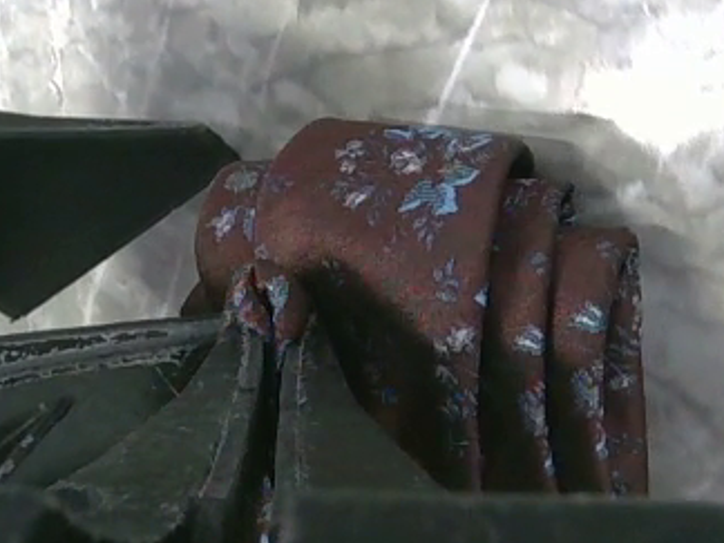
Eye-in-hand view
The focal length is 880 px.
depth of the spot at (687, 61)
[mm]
Close to 128 millimeters.
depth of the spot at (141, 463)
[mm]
Close to 84 millimeters.
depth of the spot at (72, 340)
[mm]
Close to 144 millimeters.
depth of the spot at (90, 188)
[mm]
Close to 201 millimeters.
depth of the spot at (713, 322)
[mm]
Close to 140 millimeters.
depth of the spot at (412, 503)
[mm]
Close to 34 millimeters.
